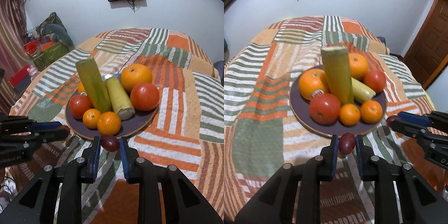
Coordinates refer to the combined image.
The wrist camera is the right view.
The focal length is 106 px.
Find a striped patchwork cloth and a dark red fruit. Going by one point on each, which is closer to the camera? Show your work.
Striped patchwork cloth: at (261, 103), depth ≈ 15.9 cm
Dark red fruit: at (347, 145), depth ≈ 11.3 cm
Compare the depths: 11.3 < 15.9
Answer: dark red fruit
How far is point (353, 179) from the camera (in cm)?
12.7
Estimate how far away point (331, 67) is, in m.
0.13
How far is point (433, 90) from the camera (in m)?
0.95
